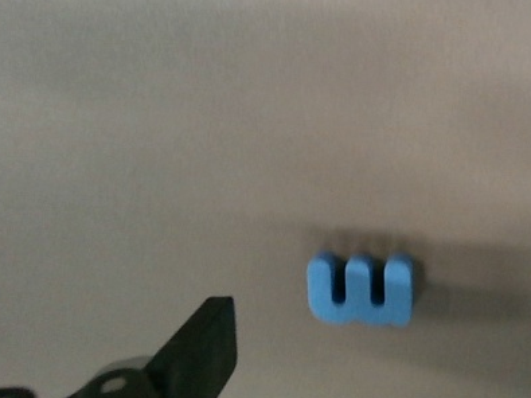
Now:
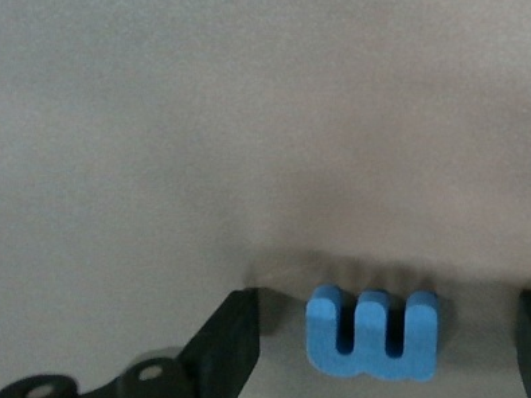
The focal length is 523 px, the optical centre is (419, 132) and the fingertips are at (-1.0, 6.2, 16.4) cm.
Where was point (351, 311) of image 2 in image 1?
[343, 272]
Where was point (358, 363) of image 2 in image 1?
[350, 312]
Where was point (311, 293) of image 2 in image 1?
[311, 258]
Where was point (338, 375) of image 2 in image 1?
[334, 322]
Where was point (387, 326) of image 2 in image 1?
[373, 282]
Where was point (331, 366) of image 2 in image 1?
[328, 315]
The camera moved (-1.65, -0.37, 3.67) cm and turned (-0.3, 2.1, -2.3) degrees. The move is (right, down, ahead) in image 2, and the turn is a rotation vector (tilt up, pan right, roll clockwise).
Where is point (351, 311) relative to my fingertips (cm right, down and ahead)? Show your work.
Match in image 1: (343, 272)
Lens distortion: small
Without the rotation = (343, 272) rotated by (0.3, -2.1, 2.3) degrees = (318, 266)
Disparity in y = 266 - 311 = -45 px
Pixels from centre = 266 - 132 = 134 px
Depth = (focal length * move down - pixels from centre * move ahead) / disparity = (523 * (-0.37) - 134 * 3.67) / (-45) = (-193.51 - 491.78) / (-45) = -685.29 / (-45) = 15.2 cm
Right of the camera = (x - centre x) * depth / focal length = (351 - 419) * 15.2 / 523 = -2.0 cm
Down from the camera = (y - centre y) * depth / focal length = (311 - 132) * 15.2 / 523 = 5.2 cm
Offset = (right, down, depth) - fingertips = (-2.0, 5.2, 15.2) - (-1.0, 6.2, 16.4) = (-1.0, -1.0, -1.2) cm
Between the fingers? maybe
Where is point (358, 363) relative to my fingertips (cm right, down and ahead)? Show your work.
Match in image 1: (350, 312)
Lens distortion: small
Without the rotation = (350, 312) rotated by (0.3, -2.1, 2.3) degrees = (323, 307)
Disparity in y = 307 - 363 = -56 px
Pixels from centre = 307 - 132 = 175 px
Depth = (focal length * move down - pixels from centre * move ahead) / disparity = (523 * (-0.37) - 175 * 3.67) / (-56) = (-193.51 - 642.25) / (-56) = -835.76 / (-56) = 14.9 cm
Right of the camera = (x - centre x) * depth / focal length = (358 - 419) * 14.9 / 523 = -1.7 cm
Down from the camera = (y - centre y) * depth / focal length = (363 - 132) * 14.9 / 523 = 6.6 cm
Offset = (right, down, depth) - fingertips = (-1.7, 6.6, 14.9) - (-1.0, 6.2, 16.4) = (-0.7, 0.4, -1.5) cm
Between the fingers? yes
